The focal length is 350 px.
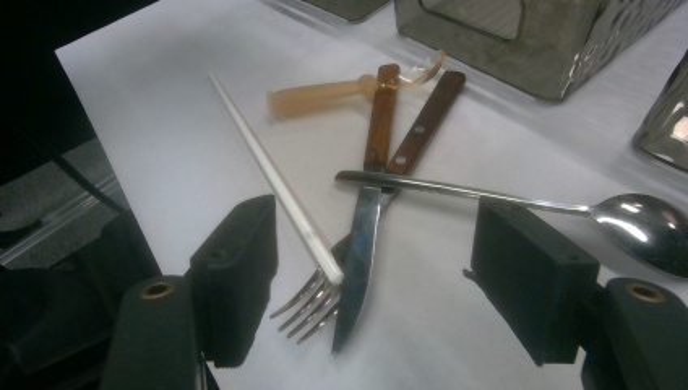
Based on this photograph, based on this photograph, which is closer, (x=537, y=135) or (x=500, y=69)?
(x=537, y=135)

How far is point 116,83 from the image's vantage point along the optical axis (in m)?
0.347

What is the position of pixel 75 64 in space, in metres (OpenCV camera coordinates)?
(-0.297, -0.145, 0.388)

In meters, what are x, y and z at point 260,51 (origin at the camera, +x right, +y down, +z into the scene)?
(-0.078, -0.135, 0.330)

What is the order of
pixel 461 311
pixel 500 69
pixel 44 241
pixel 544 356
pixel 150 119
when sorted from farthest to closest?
pixel 44 241, pixel 150 119, pixel 500 69, pixel 461 311, pixel 544 356

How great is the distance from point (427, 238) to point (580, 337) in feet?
0.387

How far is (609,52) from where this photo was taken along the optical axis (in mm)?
221

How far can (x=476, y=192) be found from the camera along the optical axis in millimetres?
184

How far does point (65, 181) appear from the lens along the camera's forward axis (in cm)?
131.6

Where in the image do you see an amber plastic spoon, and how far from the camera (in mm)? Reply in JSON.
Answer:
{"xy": [325, 91], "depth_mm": 250}

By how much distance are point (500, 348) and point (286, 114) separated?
201 mm

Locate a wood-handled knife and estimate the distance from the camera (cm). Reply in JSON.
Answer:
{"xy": [362, 251], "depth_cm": 18.1}

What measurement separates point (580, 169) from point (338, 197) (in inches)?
5.33

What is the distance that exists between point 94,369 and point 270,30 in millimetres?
313

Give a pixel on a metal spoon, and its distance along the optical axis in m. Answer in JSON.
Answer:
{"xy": [649, 220], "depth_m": 0.156}

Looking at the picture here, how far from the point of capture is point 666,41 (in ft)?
0.770

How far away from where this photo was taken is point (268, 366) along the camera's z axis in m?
0.164

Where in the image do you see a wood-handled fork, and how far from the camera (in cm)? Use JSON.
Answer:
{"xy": [313, 303], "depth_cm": 17.6}

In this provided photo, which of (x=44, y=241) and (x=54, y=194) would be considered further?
(x=54, y=194)

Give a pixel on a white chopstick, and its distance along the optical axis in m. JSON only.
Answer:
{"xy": [268, 171], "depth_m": 0.237}

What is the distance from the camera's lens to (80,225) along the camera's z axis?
3.852 ft

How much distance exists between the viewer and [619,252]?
0.163 m
